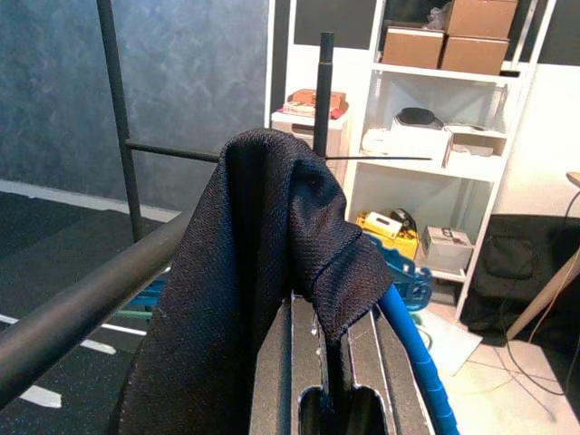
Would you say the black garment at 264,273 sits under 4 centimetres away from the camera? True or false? False
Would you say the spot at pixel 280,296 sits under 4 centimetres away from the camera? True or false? False
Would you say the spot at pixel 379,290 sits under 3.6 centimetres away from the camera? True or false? False
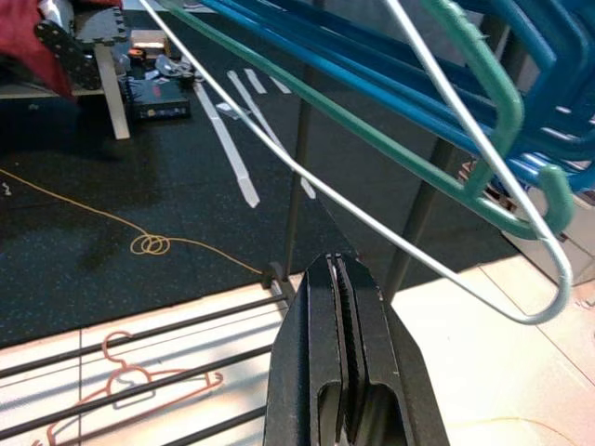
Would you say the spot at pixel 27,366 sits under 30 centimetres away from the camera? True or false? False
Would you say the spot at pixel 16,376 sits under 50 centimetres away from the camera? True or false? False
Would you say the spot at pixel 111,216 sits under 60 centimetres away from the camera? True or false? False
